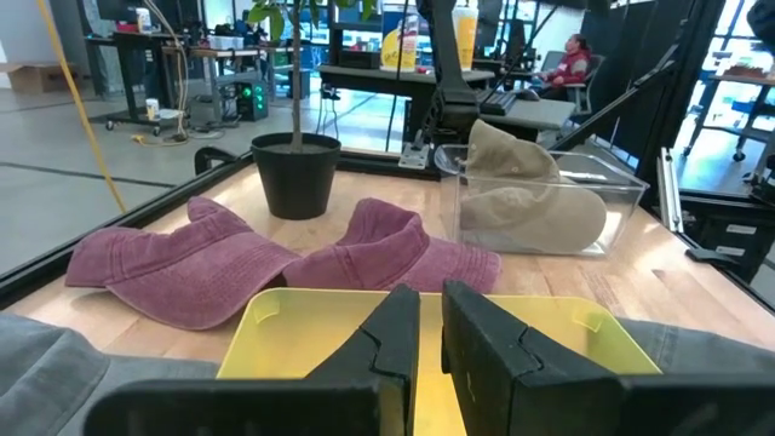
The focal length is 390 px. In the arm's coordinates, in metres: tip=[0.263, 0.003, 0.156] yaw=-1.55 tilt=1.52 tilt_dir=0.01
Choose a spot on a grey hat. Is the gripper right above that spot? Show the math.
Grey hat: pixel (57, 374)
Where the gripper would land: below the picture
Error right in the picture ≈ -0.190 m
Error up in the picture ≈ 0.074 m
Picture right, in the arm's axes = (cos(yaw), sin(yaw)) = (cos(-1.55), sin(-1.55)) = (0.021, -1.000)
Picture up, in the arm's axes = (-sin(yaw), cos(yaw)) = (1.000, 0.021)
Move = error right · picture right + error up · picture up = -0.190 · (0.021, -1.000) + 0.074 · (1.000, 0.021) = (0.070, 0.192) m
Target = tip + move = (0.263, 0.003) + (0.070, 0.192) = (0.333, 0.195) m
Length of the move = √(0.070² + 0.192²) = 0.204 m
Lined up (within 0.02 m)? 0.204 ≥ 0.02, so no
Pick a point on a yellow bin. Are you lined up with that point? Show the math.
Yellow bin: pixel (299, 322)
Where the gripper would land: below the picture
Error right in the picture ≈ -0.069 m
Error up in the picture ≈ 0.149 m
Picture right, in the arm's axes = (cos(yaw), sin(yaw)) = (cos(-1.55), sin(-1.55)) = (0.021, -1.000)
Picture up, in the arm's axes = (-sin(yaw), cos(yaw)) = (1.000, 0.021)
Move = error right · picture right + error up · picture up = -0.069 · (0.021, -1.000) + 0.149 · (1.000, 0.021) = (0.148, 0.072) m
Target = tip + move = (0.263, 0.003) + (0.148, 0.072) = (0.411, 0.075) m
Length of the move = √(0.148² + 0.072²) = 0.165 m
Lined up (within 0.02 m)? 0.165 ≥ 0.02, so no
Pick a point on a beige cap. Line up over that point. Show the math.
Beige cap: pixel (545, 216)
Where the gripper would land: below the picture
Error right in the picture ≈ 0.189 m
Error up in the picture ≈ 0.354 m
Picture right, in the arm's axes = (cos(yaw), sin(yaw)) = (cos(-1.55), sin(-1.55)) = (0.021, -1.000)
Picture up, in the arm's axes = (-sin(yaw), cos(yaw)) = (1.000, 0.021)
Move = error right · picture right + error up · picture up = 0.189 · (0.021, -1.000) + 0.354 · (1.000, 0.021) = (0.358, -0.182) m
Target = tip + move = (0.263, 0.003) + (0.358, -0.182) = (0.621, -0.179) m
Length of the move = √(0.358² + (-0.182)²) = 0.402 m
Lined up already (within 0.02 m)? 0.402 ≥ 0.02, so no
